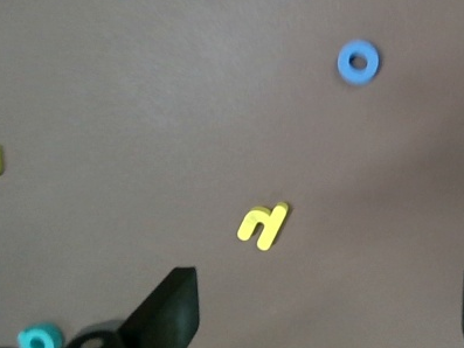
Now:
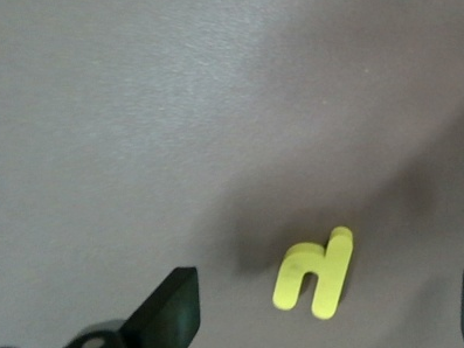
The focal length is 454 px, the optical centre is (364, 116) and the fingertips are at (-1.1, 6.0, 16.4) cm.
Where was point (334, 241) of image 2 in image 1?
[277, 208]
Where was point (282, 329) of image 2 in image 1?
[238, 253]
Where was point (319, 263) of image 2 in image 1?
[266, 219]
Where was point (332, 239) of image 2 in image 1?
[276, 207]
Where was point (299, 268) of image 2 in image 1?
[255, 219]
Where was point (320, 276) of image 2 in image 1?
[265, 225]
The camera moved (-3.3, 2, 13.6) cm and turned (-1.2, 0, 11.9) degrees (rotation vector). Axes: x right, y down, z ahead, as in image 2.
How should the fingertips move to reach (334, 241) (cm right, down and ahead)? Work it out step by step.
Same point in image 1: (277, 208)
Lens distortion: small
Without the rotation = (277, 208) rotated by (1.2, 0, -11.9) degrees = (297, 214)
Shift in x = 297 - 334 = -37 px
Pixels from centre = 297 - 364 = -67 px
Depth = (focal length * move right - pixels from centre * move ahead) / shift = (454 * (-3.3) - (-67) * 13.6) / (-37) = (-1498.2 - (-911.2)) / (-37) = -587 / (-37) = 15.9 cm
Right of the camera = (x - centre x) * depth / focal length = (334 - 364) * 15.9 / 454 = -1.1 cm
Down from the camera = (y - centre y) * depth / focal length = (241 - 116) * 15.9 / 454 = 4.4 cm
Offset = (right, down, depth) - fingertips = (-1.1, 4.4, 15.9) - (-1.1, 6.0, 16.4) = (0.0, -1.6, -0.5) cm
Between the fingers? maybe
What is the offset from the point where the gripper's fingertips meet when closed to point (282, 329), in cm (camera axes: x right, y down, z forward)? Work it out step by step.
Same point in image 1: (238, 253)
Lens distortion: small
Without the rotation = (238, 253) rotated by (1.2, 0, -11.9) degrees = (269, 266)
Shift in y = 266 - 329 = -63 px
Pixels from centre = 266 - 116 = 150 px
Depth = (focal length * move down - pixels from centre * move ahead) / shift = (454 * 2 - 150 * 13.6) / (-63) = (908 - 2040) / (-63) = -1132 / (-63) = 18.0 cm
Right of the camera = (x - centre x) * depth / focal length = (282 - 364) * 18.0 / 454 = -3.3 cm
Down from the camera = (y - centre y) * depth / focal length = (329 - 116) * 18.0 / 454 = 8.4 cm
Offset = (right, down, depth) - fingertips = (-3.3, 8.4, 18.0) - (-1.1, 6.0, 16.4) = (-2.2, 2.4, 1.6) cm
Between the fingers? no
